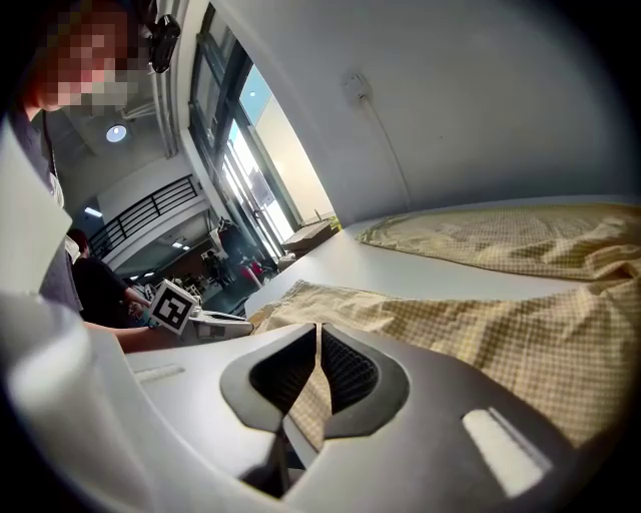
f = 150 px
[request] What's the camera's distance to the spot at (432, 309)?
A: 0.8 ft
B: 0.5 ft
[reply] B
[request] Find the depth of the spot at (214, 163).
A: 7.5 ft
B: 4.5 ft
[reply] A
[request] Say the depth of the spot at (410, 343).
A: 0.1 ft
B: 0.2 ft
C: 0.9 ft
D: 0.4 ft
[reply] D
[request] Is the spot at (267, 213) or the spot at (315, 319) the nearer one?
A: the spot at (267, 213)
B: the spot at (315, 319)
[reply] B
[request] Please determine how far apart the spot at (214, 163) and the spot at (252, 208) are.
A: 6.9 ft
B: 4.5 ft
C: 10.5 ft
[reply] B
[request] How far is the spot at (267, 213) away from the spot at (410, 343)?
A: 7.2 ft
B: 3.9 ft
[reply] A
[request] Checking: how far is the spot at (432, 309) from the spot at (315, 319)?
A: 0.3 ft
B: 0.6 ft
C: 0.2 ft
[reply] B
